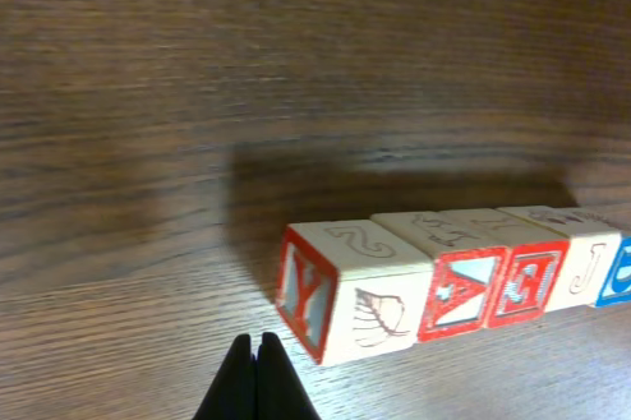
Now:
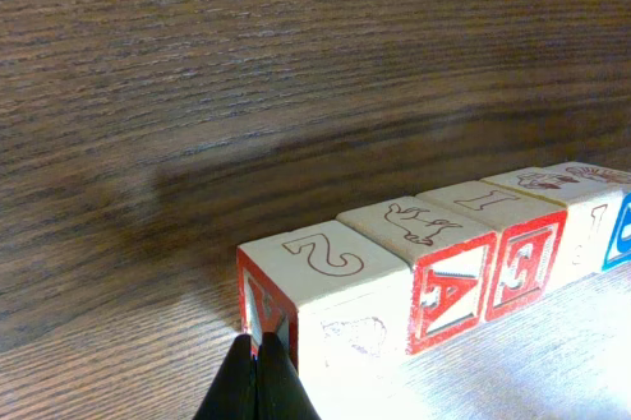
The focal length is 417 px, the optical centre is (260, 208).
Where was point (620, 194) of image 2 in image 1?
[618, 237]
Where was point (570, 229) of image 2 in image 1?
[571, 259]
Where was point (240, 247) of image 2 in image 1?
[291, 225]
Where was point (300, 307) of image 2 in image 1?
[342, 272]
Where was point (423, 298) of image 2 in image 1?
[439, 291]
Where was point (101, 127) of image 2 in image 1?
[206, 110]
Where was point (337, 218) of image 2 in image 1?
[372, 218]
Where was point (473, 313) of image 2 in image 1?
[478, 317]
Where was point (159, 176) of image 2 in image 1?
[240, 158]
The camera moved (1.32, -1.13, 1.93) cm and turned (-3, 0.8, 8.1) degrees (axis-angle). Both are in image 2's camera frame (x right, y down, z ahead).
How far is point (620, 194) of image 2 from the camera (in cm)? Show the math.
Match in image 1: (618, 237)
Lens distortion: small
Corrected for the turn = (618, 237) rotated by (3, -0.8, -8.1) degrees = (607, 165)
Disparity in y = 165 − 194 = -29 px
Pixels from centre = 165 − 208 = -43 px
Depth = (focal length × move down − pixels from centre × move ahead) ÷ disparity = (417 × (-1.13) − (-43) × 1.93) ÷ (-29) = (-471.21 − (-82.99)) ÷ (-29) = -388.22 ÷ (-29) = 13.4 cm
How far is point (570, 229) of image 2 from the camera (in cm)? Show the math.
Match in image 1: (571, 259)
Lens distortion: small
Corrected for the turn = (571, 259) rotated by (3, -0.8, -8.1) degrees = (564, 193)
Disparity in y = 193 − 229 = -36 px
Pixels from centre = 193 − 208 = -15 px
Depth = (focal length × move down − pixels from centre × move ahead) ÷ disparity = (417 × (-1.13) − (-15) × 1.93) ÷ (-36) = (-471.21 − (-28.95)) ÷ (-36) = -442.26 ÷ (-36) = 12.3 cm
